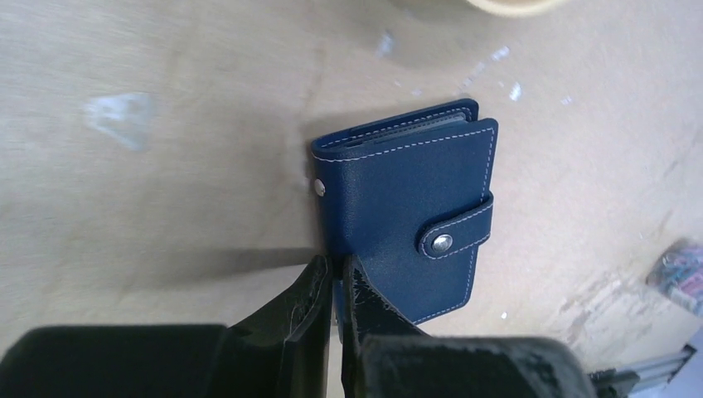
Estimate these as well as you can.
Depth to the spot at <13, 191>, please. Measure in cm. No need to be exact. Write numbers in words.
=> ten centimetres
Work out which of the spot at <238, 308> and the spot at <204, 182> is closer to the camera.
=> the spot at <204, 182>
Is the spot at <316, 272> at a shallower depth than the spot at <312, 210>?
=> yes
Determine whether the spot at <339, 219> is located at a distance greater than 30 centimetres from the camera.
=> no
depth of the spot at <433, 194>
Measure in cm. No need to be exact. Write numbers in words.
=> fifteen centimetres
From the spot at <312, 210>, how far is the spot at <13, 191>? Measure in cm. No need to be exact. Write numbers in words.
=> nine centimetres
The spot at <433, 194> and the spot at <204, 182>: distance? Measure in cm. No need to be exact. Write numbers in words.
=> nine centimetres
